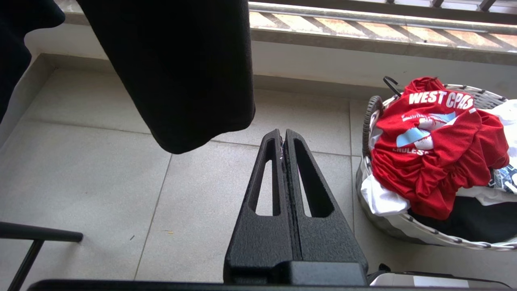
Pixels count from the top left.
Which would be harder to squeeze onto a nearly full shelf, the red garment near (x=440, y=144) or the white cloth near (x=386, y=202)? the red garment
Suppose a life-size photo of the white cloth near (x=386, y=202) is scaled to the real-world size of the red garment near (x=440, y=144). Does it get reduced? no
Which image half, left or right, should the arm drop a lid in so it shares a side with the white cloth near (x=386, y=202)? right
